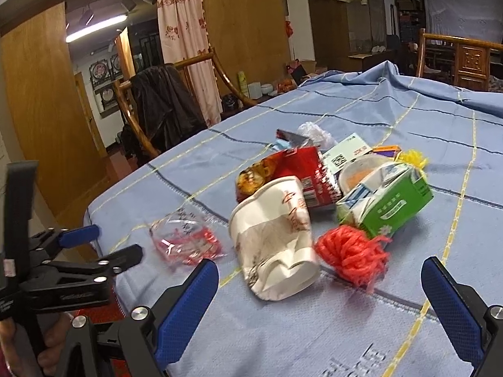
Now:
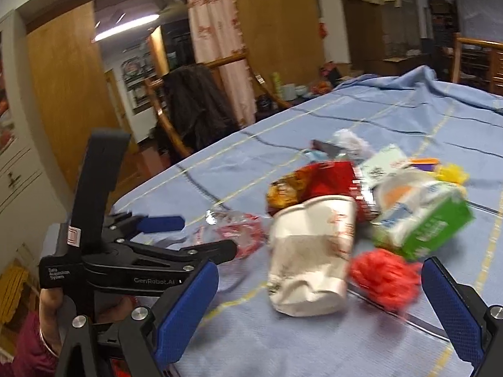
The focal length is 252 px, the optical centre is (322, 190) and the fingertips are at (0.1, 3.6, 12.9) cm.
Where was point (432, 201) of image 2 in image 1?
[391, 180]
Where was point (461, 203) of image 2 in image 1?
[419, 182]
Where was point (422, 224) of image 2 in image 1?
[383, 202]
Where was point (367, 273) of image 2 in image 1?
[332, 249]
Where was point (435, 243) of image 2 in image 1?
[397, 221]
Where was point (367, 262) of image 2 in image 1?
[332, 238]
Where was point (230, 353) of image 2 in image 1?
[210, 336]
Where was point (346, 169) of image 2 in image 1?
[311, 154]
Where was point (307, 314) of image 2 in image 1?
[284, 297]
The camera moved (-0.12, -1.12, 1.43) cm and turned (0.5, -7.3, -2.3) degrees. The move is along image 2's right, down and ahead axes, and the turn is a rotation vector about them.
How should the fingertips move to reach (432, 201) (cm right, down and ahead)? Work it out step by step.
Match in image 1: (391, 180)
Lens distortion: small
Without the rotation = (391, 180) rotated by (-0.5, 7.3, 2.3) degrees = (427, 185)
Parallax in y = 185 - 201 = -16 px
Pixels from centre = 185 - 190 = -5 px
Depth = (focal length · move down - pixels from centre · move ahead) / parallax = (252 · (-1.12) - (-5) · 1.43) / (-16) = (-282.24 - (-7.15)) / (-16) = -275.09 / (-16) = 17.2 cm
Right of the camera ≈ 8.1 cm
Down from the camera ≈ 0.8 cm
Offset = (right, down, depth) - fingertips = (8.1, 0.8, 17.2) - (0.1, 3.6, 12.9) = (8.0, -2.8, 4.3) cm
Is that point where the fingertips would close? no
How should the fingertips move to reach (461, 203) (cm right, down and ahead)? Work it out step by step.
Match in image 1: (419, 182)
Lens distortion: too large to triangulate
Estimated depth ≈ 17.1 cm
Right of the camera ≈ 10.6 cm
Down from the camera ≈ 1.0 cm
Offset = (right, down, depth) - fingertips = (10.6, 1.0, 17.1) - (0.1, 3.6, 12.9) = (10.5, -2.6, 4.2) cm
Is that point where the fingertips would close? no
